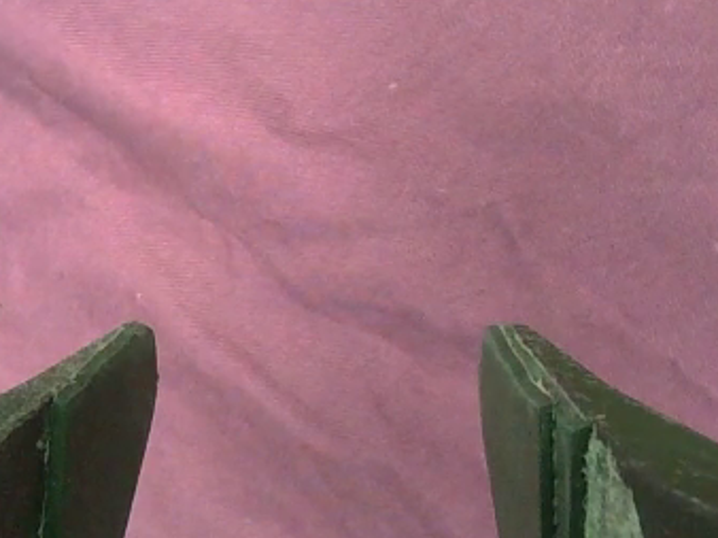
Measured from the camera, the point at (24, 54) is 10.5 inches away.
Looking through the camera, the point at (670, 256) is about 8.5 inches away.
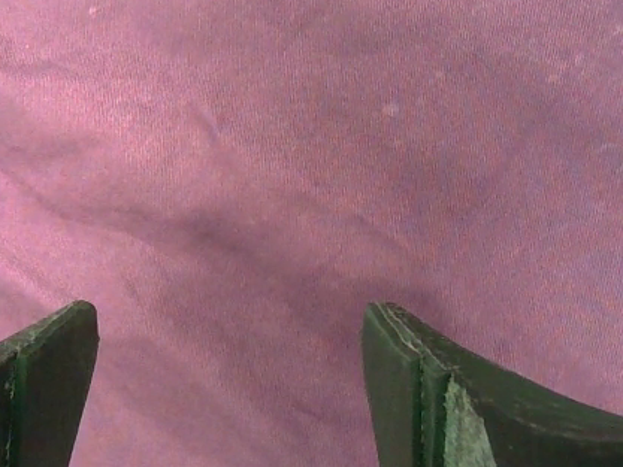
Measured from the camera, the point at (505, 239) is 6.8 inches away.
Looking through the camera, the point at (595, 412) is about 3.1 inches away.
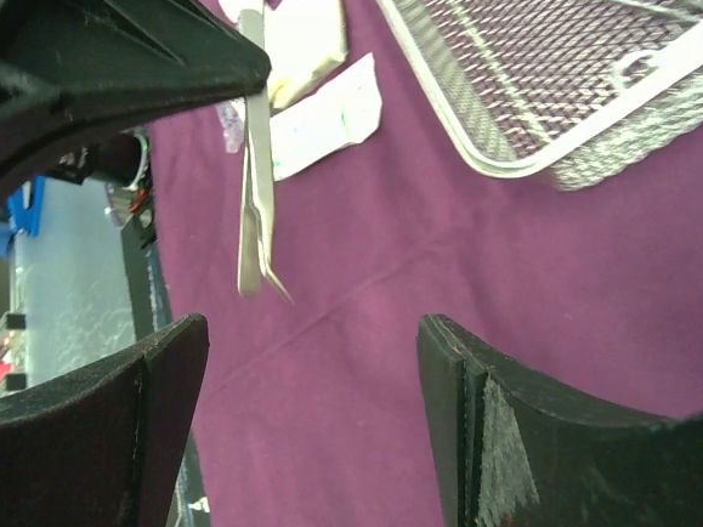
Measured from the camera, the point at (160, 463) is 4.1 inches away.
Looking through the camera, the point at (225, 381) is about 15.5 inches away.
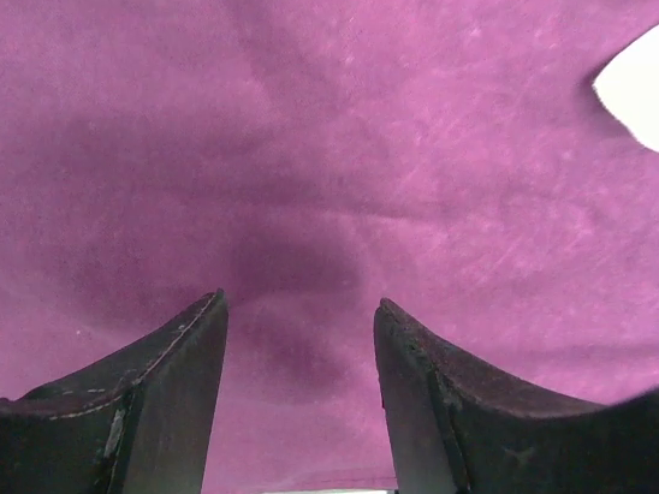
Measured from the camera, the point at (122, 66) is 4.6 inches away.
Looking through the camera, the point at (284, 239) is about 5.8 inches away.
